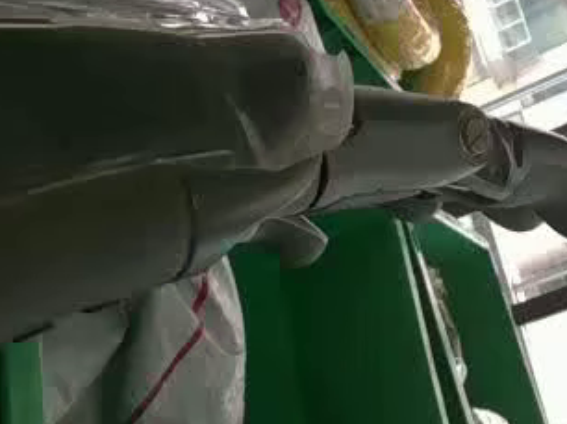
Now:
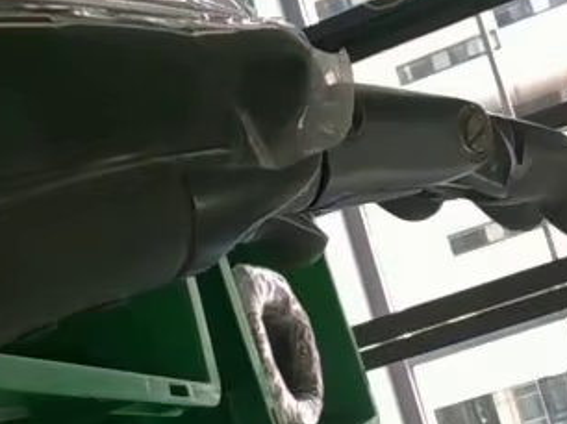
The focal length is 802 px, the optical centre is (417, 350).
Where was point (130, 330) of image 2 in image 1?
out of view
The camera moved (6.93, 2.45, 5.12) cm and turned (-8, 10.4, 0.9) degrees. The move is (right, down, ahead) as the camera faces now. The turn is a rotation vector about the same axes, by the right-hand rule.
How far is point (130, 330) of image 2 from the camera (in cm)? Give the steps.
In image 1: out of view, so can't triangulate
Depth ≈ 54.7 cm
